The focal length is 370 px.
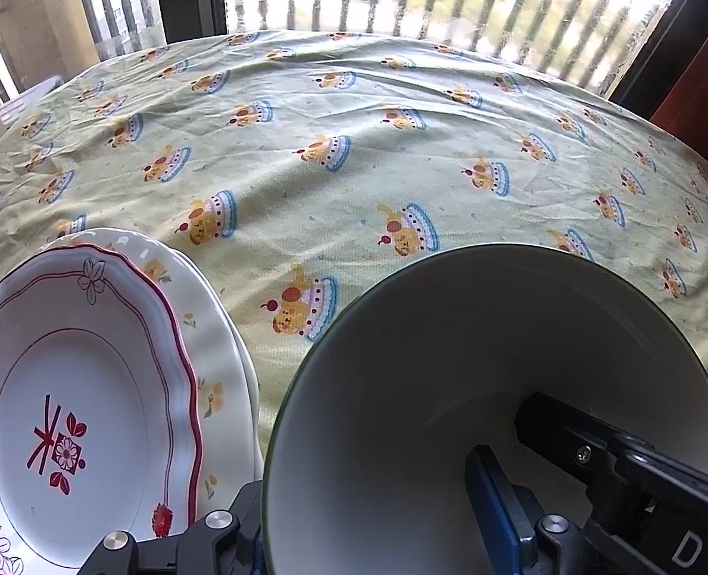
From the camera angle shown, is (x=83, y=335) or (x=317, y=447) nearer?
(x=317, y=447)

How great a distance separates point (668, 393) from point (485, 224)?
0.525 feet

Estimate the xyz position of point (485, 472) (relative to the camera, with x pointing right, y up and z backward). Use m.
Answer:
(0.037, -0.052, -0.089)

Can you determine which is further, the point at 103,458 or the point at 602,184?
the point at 602,184

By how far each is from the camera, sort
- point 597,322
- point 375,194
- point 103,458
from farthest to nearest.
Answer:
1. point 375,194
2. point 103,458
3. point 597,322

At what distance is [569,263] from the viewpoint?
0.307 ft

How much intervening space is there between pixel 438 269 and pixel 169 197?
7.73 inches

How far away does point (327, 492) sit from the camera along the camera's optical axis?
7.5 cm

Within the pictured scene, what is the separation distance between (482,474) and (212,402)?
0.09 meters

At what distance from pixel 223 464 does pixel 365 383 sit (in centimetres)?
6.0

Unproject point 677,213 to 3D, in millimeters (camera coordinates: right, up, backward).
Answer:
(340, 102, -275)

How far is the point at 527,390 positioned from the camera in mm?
113

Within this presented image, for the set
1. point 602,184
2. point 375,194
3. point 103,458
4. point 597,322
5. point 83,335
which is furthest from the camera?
point 602,184

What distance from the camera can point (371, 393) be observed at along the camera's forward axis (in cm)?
9.4

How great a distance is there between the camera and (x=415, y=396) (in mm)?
105

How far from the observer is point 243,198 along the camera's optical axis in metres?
0.21

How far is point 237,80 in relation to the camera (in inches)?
11.45

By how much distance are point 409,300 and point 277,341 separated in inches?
3.81

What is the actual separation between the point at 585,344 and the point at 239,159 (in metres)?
0.23

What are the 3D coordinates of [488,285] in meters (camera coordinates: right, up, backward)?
(0.039, 0.001, -0.101)

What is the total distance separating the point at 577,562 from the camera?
4.7 cm

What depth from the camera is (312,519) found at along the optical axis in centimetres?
6.7

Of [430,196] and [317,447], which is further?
[430,196]
